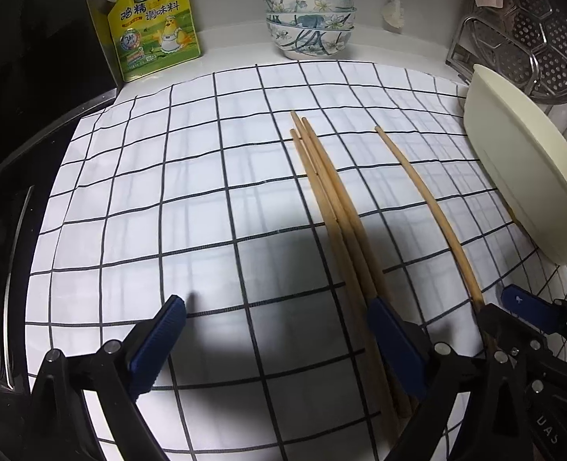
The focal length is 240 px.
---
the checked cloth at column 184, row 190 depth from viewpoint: 15.3 cm
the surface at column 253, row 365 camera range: 10.5 cm
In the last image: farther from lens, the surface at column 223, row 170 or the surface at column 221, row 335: the surface at column 223, row 170
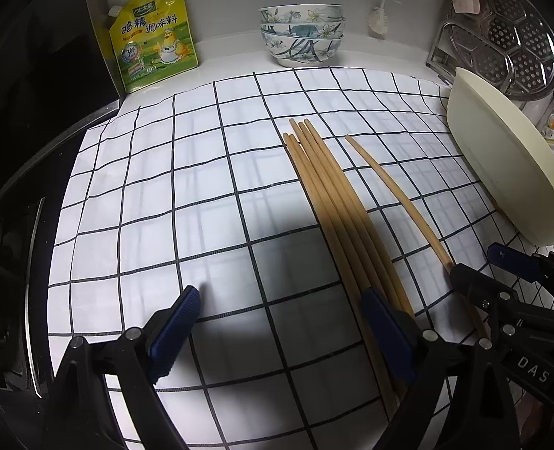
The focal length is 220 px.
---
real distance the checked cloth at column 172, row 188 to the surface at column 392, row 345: 16.9 cm
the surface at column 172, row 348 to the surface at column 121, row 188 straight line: 14.5 cm
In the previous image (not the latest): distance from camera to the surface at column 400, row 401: 9.3 cm
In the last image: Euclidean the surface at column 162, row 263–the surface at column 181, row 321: 5.4 cm
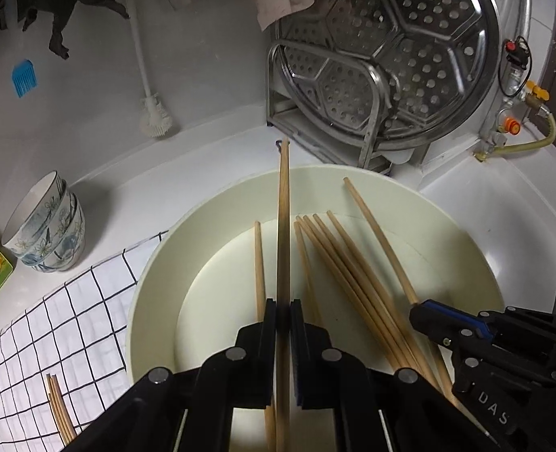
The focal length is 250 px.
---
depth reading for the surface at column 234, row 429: 13.5 cm
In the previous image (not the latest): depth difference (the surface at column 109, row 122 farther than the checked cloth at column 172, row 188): 3.9 cm
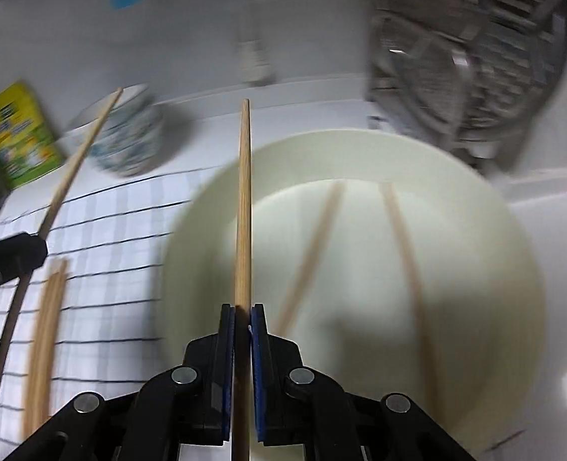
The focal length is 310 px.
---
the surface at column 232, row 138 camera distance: 42.0 cm
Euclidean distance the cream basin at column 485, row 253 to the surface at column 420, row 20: 28.1 cm
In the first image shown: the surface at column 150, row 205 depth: 14.7 cm
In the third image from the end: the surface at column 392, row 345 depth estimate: 7.2 cm
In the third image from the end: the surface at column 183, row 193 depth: 15.3 cm
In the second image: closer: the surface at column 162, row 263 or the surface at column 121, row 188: the surface at column 162, row 263
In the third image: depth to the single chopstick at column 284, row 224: 15.1 cm
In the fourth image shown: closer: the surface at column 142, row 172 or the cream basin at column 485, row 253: the cream basin at column 485, row 253
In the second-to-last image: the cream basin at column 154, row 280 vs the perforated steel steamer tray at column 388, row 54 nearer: the cream basin
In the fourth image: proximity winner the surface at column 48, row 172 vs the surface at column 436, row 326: the surface at column 436, row 326
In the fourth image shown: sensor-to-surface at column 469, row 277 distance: 23.9 cm
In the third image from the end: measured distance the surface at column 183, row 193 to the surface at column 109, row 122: 17.7 cm
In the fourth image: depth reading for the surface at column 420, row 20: 29.0 cm
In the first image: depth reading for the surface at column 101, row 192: 14.9 cm
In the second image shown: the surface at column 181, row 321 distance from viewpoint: 8.7 cm
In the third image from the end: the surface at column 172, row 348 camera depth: 7.4 cm
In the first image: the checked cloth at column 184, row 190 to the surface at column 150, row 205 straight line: 2.7 cm
